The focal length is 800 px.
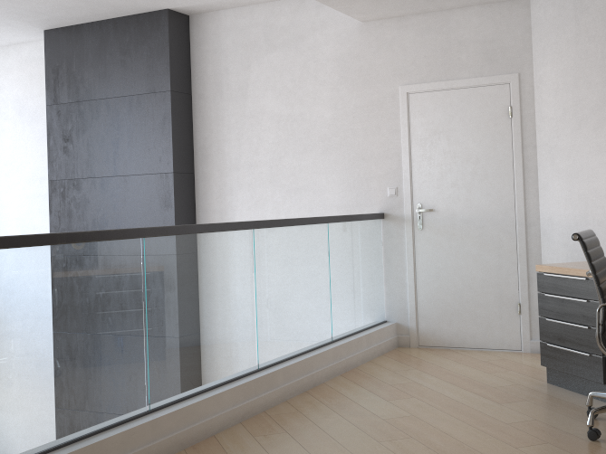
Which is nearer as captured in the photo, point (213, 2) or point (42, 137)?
point (213, 2)

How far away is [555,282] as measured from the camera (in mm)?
4849

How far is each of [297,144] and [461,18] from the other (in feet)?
5.76

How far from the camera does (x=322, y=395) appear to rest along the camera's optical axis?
5.02 metres

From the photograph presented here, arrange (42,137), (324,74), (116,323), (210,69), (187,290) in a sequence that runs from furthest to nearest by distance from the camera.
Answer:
(42,137)
(210,69)
(324,74)
(187,290)
(116,323)

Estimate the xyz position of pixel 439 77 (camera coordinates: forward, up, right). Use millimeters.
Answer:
(6327, 1197, 1092)

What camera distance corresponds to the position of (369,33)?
6599 mm

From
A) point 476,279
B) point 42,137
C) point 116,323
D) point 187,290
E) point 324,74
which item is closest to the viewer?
point 116,323

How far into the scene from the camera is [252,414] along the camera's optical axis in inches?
181

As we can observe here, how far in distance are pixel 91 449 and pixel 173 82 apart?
4.36 meters

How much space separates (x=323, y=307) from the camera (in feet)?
18.5

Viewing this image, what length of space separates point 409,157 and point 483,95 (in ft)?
2.54

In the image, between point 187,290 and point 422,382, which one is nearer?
point 187,290

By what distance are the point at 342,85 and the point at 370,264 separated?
1.55 m

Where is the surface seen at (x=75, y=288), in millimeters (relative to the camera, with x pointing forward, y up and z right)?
(3544, -267, -984)

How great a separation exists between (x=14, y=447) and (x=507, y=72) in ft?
14.5

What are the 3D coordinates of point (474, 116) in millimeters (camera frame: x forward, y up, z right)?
(6208, 868, 1341)

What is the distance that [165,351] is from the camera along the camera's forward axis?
4.08m

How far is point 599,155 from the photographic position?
5.30 metres

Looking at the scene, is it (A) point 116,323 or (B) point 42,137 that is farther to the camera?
(B) point 42,137

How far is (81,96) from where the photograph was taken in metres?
7.67

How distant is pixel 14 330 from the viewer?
3247 millimetres

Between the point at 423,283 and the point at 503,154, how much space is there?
122 centimetres
